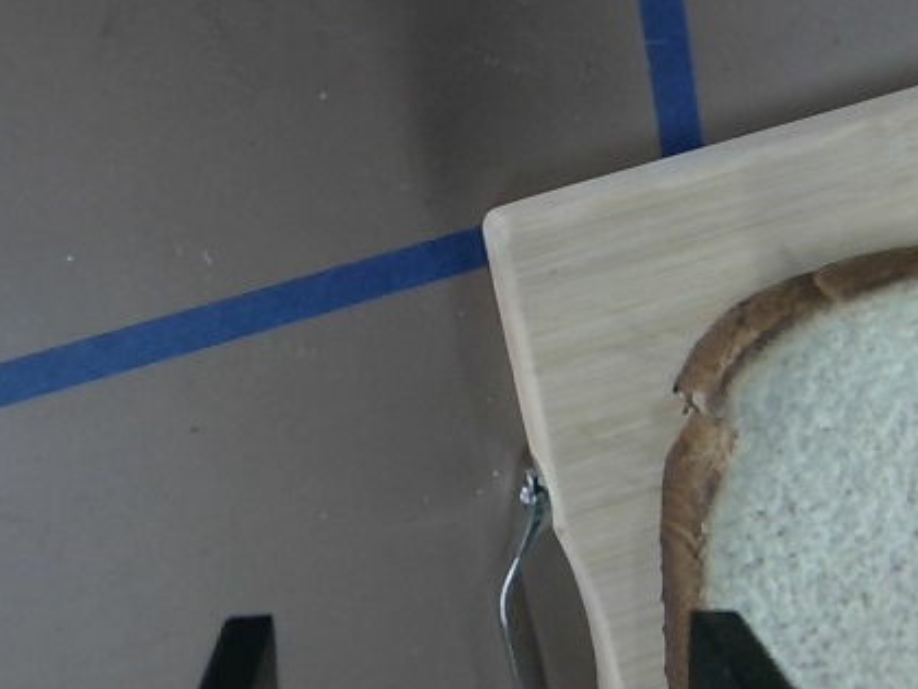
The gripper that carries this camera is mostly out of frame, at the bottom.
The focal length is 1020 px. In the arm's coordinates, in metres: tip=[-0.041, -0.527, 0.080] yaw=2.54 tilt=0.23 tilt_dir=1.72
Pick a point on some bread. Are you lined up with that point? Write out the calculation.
Bread: at (903, 517)
Spot straight below the gripper: (397, 441)
Error right in the image ≈ 0.118 m
Error up in the image ≈ -0.020 m
Image right, in the arm's axes = (cos(yaw), sin(yaw)) = (cos(2.54), sin(2.54)) = (-0.824, 0.566)
Image up, in the arm's axes = (-sin(yaw), cos(yaw)) = (-0.566, -0.824)
Move = error right * image right + error up * image up = 0.118 * (-0.824, 0.566) + (-0.020) * (-0.566, -0.824) = (-0.086, 0.083) m
Target = tip + move = (-0.041, -0.527) + (-0.086, 0.083) = (-0.127, -0.444) m
Length of the move = sqrt((-0.086)^2 + 0.083^2) = 0.120 m
Lined up (within 0.02 m)? 0.120 >= 0.02, so no
